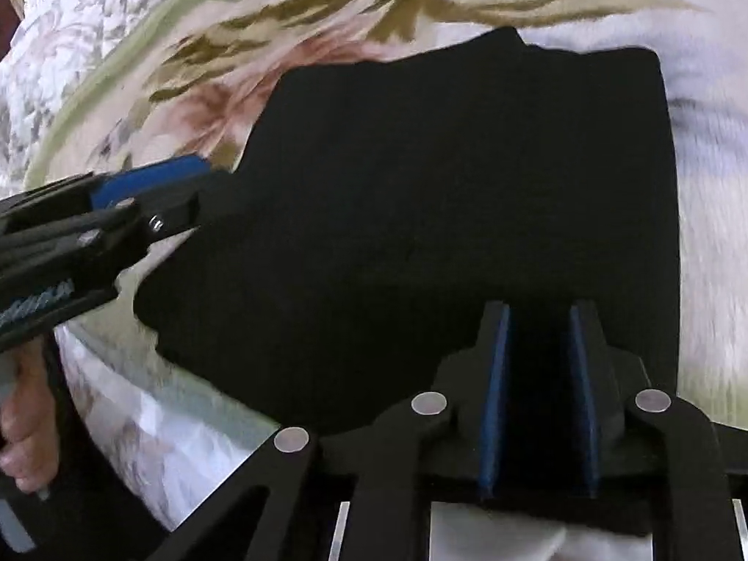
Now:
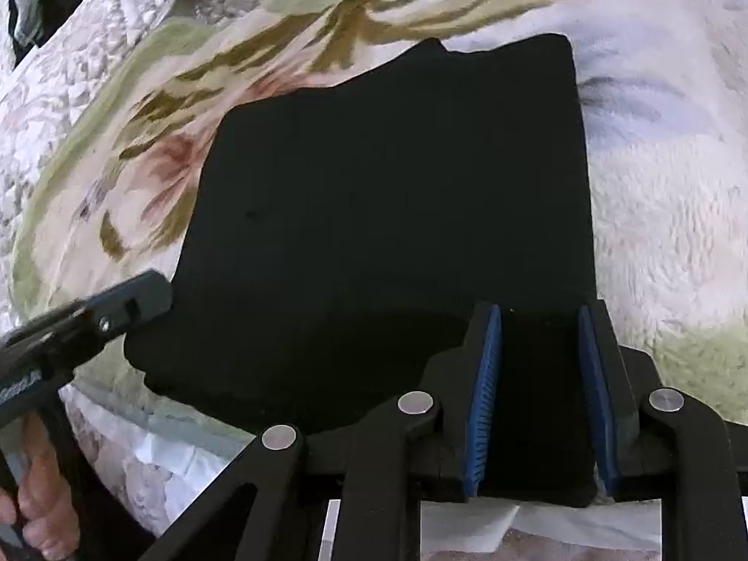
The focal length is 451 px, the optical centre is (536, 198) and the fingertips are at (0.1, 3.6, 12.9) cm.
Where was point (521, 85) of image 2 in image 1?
[609, 95]
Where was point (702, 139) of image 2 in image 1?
out of view
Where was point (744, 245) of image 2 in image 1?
out of view
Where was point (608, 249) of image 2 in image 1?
[690, 283]
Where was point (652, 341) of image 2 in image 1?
[728, 382]
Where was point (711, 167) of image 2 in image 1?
out of view
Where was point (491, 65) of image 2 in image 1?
[581, 73]
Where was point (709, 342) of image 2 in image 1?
out of view
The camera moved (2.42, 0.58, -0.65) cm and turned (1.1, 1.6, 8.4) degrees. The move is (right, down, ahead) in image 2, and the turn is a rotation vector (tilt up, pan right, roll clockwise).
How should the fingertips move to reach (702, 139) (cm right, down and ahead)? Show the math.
Match in image 1: out of view, so can't triangulate
Estimated depth ≈ 15.9 cm
Right of the camera ≈ 6.2 cm
Down from the camera ≈ -2.2 cm
Offset = (right, down, depth) - fingertips = (6.2, -2.2, 15.9) - (0.1, 3.6, 12.9) = (6.1, -5.8, 3.0) cm
Between the fingers? no
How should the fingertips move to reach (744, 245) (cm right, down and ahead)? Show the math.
Match in image 1: out of view, so can't triangulate
Estimated depth ≈ 13.0 cm
Right of the camera ≈ 6.5 cm
Down from the camera ≈ 1.5 cm
Offset = (right, down, depth) - fingertips = (6.5, 1.5, 13.0) - (0.1, 3.6, 12.9) = (6.4, -2.1, 0.1) cm
Between the fingers? no
